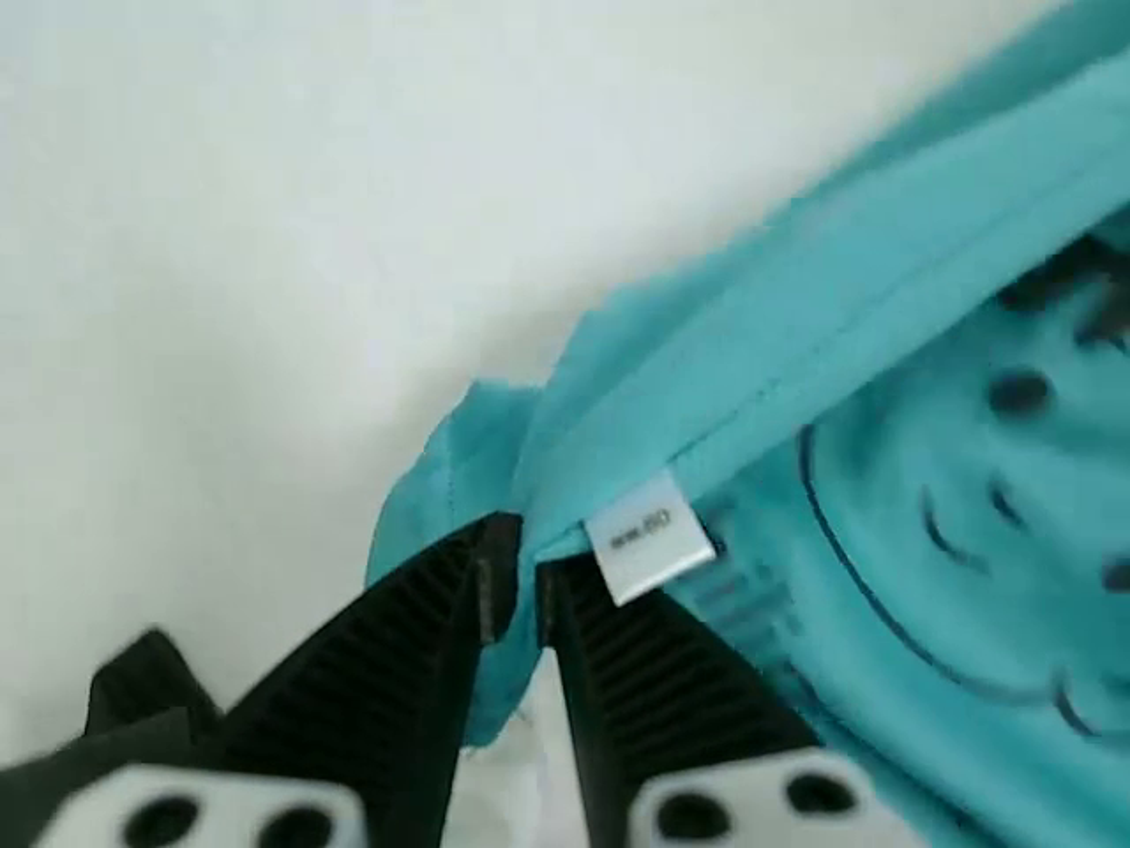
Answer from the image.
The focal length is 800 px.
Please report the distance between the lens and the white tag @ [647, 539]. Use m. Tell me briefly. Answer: Looking through the camera, the white tag @ [647, 539] is about 0.112 m away.
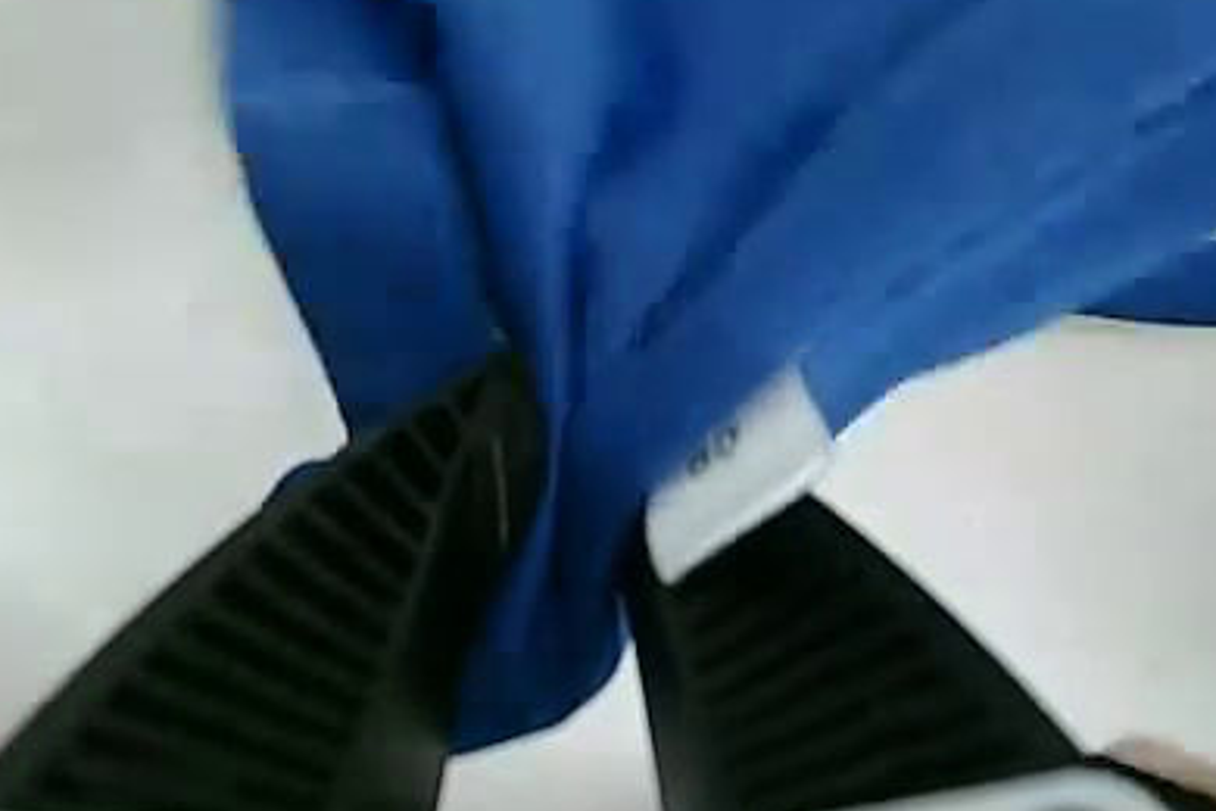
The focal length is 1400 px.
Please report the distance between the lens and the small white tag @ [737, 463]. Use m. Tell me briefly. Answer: Looking through the camera, the small white tag @ [737, 463] is about 0.108 m away.
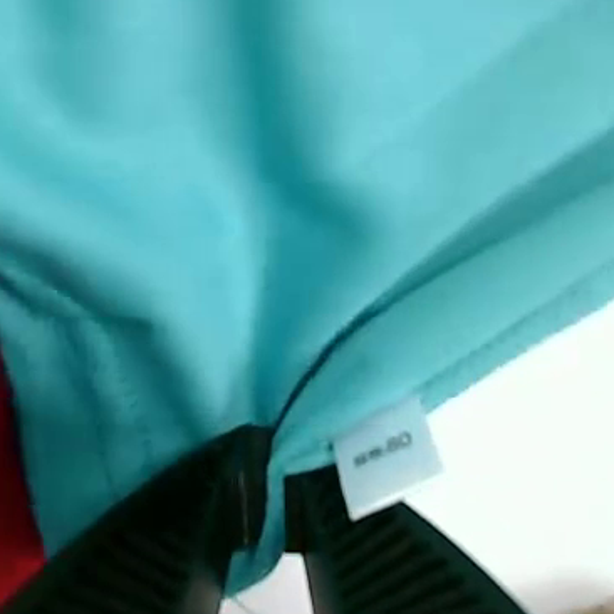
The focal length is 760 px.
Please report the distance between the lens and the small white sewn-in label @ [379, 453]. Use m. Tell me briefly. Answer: Looking through the camera, the small white sewn-in label @ [379, 453] is about 0.115 m away.
